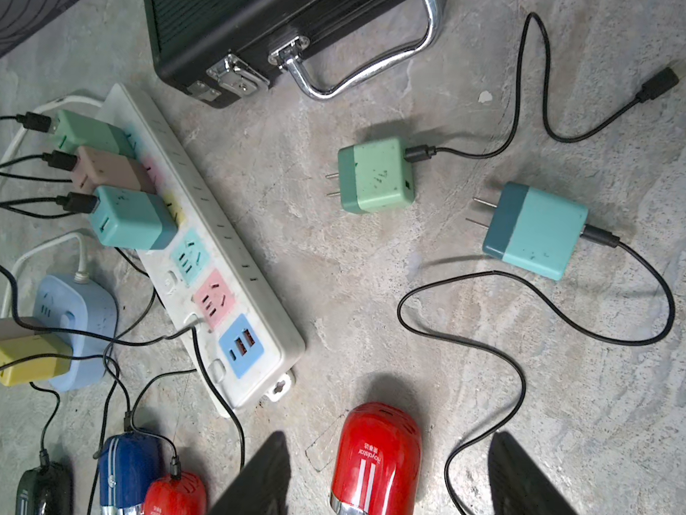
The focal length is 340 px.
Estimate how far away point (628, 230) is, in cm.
19.7
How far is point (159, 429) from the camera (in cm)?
32.7
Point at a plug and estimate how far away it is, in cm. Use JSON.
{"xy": [536, 222], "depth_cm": 18.9}
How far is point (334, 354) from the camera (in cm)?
26.3
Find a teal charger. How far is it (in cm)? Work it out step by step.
Location: (131, 220)
Opposite edges: (128, 248), (137, 191)
Apparent size = sqrt((137 - 128)**2 + (248 - 191)**2) = 58 px
Actual size ~ 4.4 cm
Depth = focal length * actual size / apparent size = 340 * 4.4 / 58 = 25.8 cm
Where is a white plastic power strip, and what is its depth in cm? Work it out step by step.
Location: (206, 275)
Opposite edges: (148, 273), (229, 222)
Apparent size = sqrt((229 - 148)**2 + (273 - 222)**2) = 96 px
Actual size ~ 8.2 cm
Depth = focal length * actual size / apparent size = 340 * 8.2 / 96 = 29.0 cm
